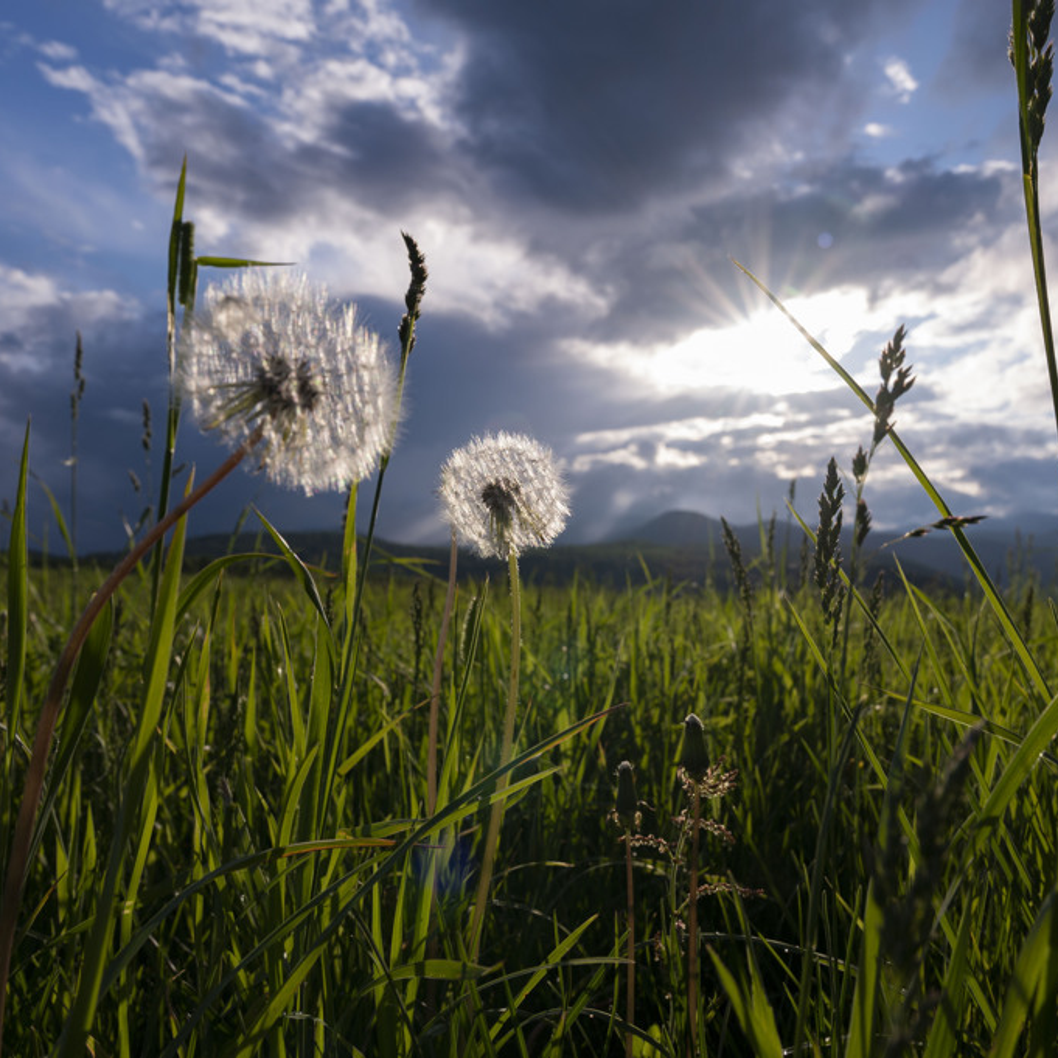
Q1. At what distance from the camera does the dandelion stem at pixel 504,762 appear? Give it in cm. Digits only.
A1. 33.8

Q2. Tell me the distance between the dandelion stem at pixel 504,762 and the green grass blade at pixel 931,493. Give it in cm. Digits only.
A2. 17.6

